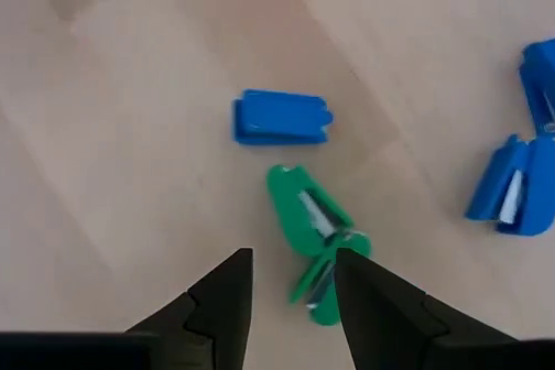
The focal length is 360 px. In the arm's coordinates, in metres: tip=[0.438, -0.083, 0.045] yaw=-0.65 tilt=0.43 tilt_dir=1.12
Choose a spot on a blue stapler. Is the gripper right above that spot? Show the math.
Blue stapler: at (276, 117)
Spot straight below the gripper: (292, 252)
Offset right in the picture ~ -0.006 m
Offset up in the picture ~ 0.054 m
Picture right, in the arm's axes = (cos(yaw), sin(yaw)) = (cos(-0.65), sin(-0.65)) = (0.796, -0.605)
Picture up, in the arm's axes = (-sin(yaw), cos(yaw)) = (0.605, 0.796)
Move = offset right * picture right + offset up * picture up = -0.006 * (0.796, -0.605) + 0.054 * (0.605, 0.796) = (0.028, 0.047) m
Target = tip + move = (0.438, -0.083) + (0.028, 0.047) = (0.466, -0.036) m
Distance to move = sqrt(0.028**2 + 0.047**2) = 0.055 m
Lined up (within 0.02 m)? 0.055 >= 0.02, so no
